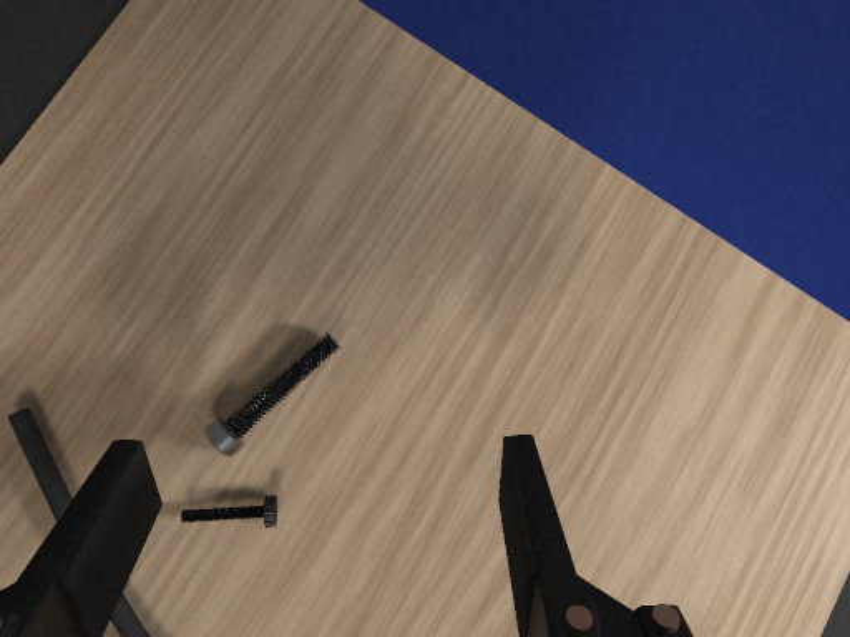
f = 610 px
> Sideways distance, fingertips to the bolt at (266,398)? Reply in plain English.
Should be 0.9 in to the left.
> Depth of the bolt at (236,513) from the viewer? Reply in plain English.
7.4 in, roughly.
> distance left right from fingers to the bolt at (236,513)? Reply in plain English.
Around 1.3 in to the left.
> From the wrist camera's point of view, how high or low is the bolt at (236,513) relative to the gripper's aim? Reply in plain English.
That's 1.4 in down, gripper frame.
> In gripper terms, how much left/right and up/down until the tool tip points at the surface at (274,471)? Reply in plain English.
Just 0.9 in to the left and 1.2 in down.
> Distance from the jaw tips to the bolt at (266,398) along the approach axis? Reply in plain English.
1.5 in along the approach axis.
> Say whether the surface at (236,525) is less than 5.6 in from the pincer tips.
Yes
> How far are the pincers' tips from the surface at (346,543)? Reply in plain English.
Around 2.1 in to the surface at (346,543).
